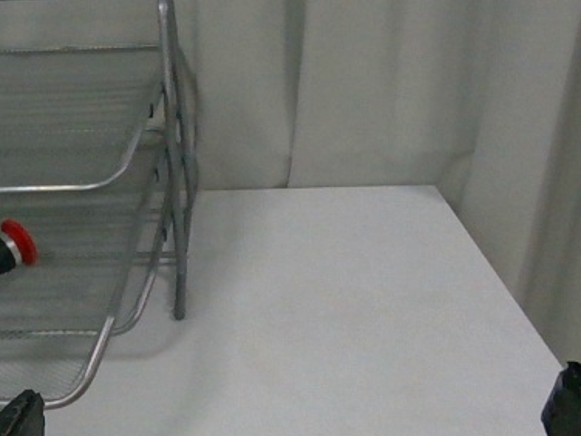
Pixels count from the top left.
> Which is at a greater distance from the camera, the point at (444, 285) or the point at (490, 107)? Tell me briefly.
The point at (490, 107), I'd say.
> Tell me the distance from the viewpoint to the point at (570, 36). Tell me briefly.
66.8 cm.
> Range to the point at (181, 44)? Tell me briefly.
The point at (181, 44) sits about 69.8 cm away.
> Let me know the depth of the point at (447, 211). Tell me briefly.
The point at (447, 211) sits about 76.4 cm away.
> If I drew a straight line from the point at (251, 147) to the point at (444, 285), how long would it be? Tell me briefly.
Approximately 29.2 cm.
> distance camera the point at (251, 147)
Tell me briefly.
The point at (251, 147) sits about 76.9 cm away.
> 30 cm — is the point at (309, 207) closer than that to the camera?
No
> What's the 3D distance the point at (490, 107) to the point at (447, 211)? Tell me briefly.
About 12.7 cm.
